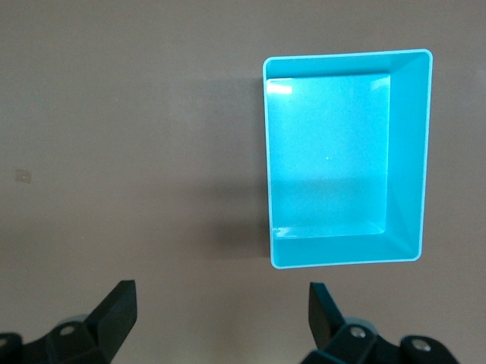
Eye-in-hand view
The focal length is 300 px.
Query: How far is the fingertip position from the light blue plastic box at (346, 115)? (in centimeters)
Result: About 45.0 centimeters
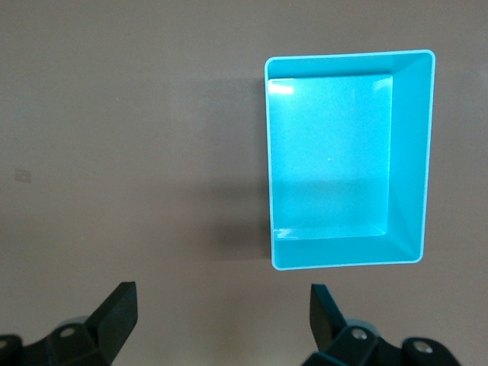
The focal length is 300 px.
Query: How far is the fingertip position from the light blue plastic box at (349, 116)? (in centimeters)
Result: About 45.0 centimeters
